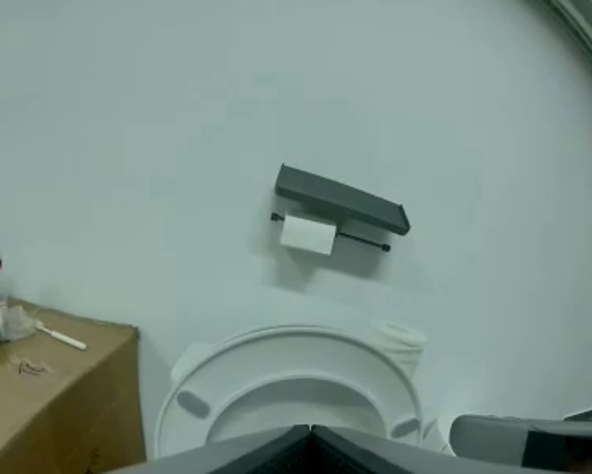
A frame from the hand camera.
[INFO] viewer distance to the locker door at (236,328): Locker door not found.
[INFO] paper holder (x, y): (339,200)
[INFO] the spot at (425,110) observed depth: 586 mm.
